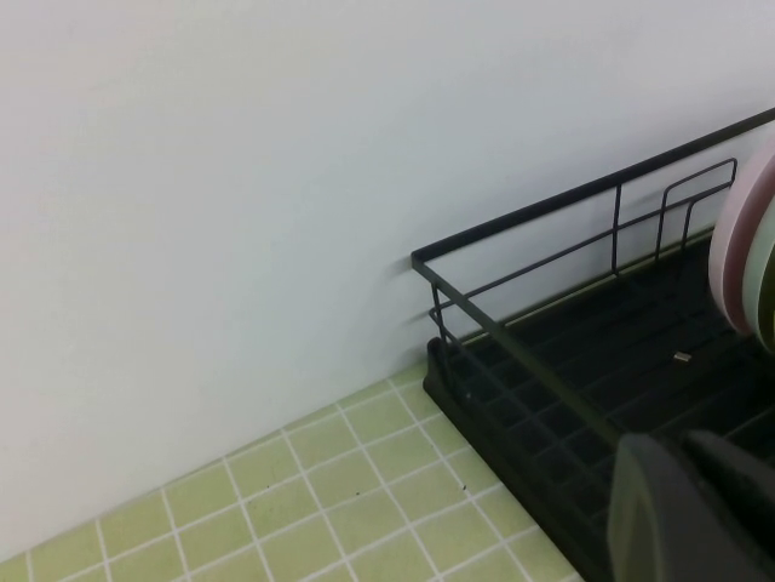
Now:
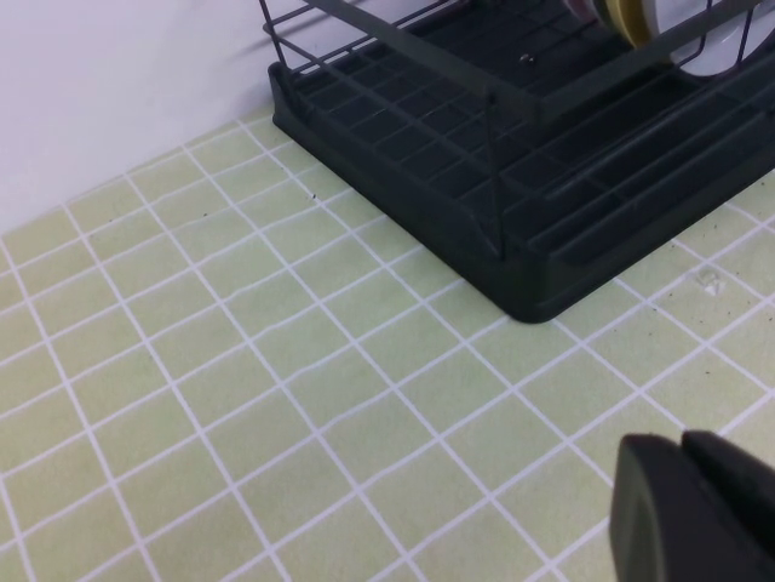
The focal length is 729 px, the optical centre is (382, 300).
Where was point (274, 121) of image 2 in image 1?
[424, 387]
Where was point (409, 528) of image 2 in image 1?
out of view
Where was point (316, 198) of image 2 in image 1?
[467, 490]
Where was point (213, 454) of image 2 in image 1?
out of view
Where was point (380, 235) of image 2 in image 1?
[533, 551]
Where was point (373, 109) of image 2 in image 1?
[523, 390]
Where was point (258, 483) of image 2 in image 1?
out of view
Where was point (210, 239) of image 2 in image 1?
[362, 526]
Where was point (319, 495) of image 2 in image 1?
out of view
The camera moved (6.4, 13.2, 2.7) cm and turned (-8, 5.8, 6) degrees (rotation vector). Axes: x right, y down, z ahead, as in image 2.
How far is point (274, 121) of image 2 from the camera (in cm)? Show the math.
Match in image 1: (424, 387)
Lens distortion: small
Without the rotation = (424, 387) rotated by (8, -5.8, -6) degrees = (354, 284)
Disparity in y = 284 − 121 = 163 px
Pixels from centre = 284 − 300 = -16 px
Depth = (focal length × move down − pixels from centre × move ahead) ÷ disparity = (729 × 13.2 − (-16) × 2.7) ÷ 163 = (9622.8 − (-43.2)) ÷ 163 = 9666 ÷ 163 = 59.3 cm
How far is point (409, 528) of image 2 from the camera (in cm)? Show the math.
Match in image 1: out of view, so can't triangulate
Depth ≈ 34.4 cm
